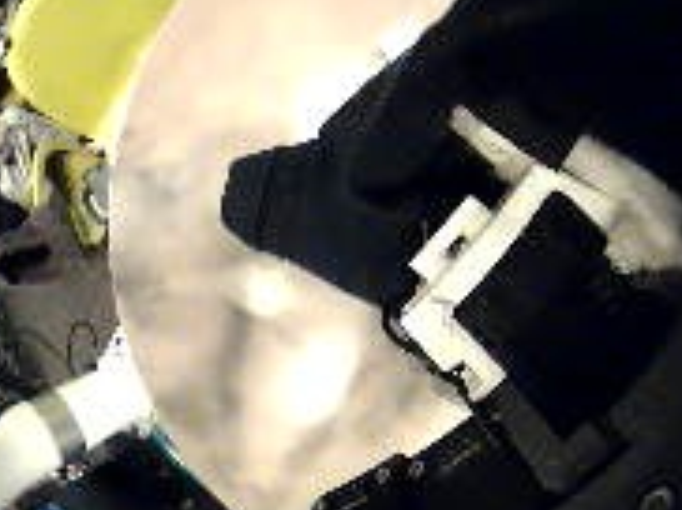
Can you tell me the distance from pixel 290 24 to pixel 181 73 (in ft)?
0.376

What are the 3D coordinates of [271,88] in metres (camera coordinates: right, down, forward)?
(-0.051, -0.131, 0.196)

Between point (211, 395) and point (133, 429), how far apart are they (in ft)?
0.951

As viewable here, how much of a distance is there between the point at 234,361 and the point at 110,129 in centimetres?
83.1

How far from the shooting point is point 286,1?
185 millimetres

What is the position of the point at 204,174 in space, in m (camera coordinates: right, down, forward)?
(-0.114, -0.069, 0.215)

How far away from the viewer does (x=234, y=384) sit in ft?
0.756

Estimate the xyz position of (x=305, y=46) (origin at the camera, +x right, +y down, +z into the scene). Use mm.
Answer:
(-23, -162, 187)

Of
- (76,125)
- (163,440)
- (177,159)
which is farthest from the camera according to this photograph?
(76,125)

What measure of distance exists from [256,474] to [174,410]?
0.113 m

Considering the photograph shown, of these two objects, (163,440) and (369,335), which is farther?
(163,440)

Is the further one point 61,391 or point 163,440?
point 163,440

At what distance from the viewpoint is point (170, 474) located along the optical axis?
0.350 m

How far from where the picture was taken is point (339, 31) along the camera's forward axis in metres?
0.181

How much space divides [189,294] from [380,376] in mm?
177

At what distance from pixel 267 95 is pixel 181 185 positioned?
0.109 m

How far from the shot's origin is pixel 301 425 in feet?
0.723

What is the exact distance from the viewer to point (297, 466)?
0.226m

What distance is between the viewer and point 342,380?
0.687 ft

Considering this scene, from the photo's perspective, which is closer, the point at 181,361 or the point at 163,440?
the point at 181,361

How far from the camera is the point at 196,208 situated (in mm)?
220

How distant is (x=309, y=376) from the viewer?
21.5 centimetres

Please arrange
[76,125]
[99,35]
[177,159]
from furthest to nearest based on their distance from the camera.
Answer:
1. [76,125]
2. [99,35]
3. [177,159]
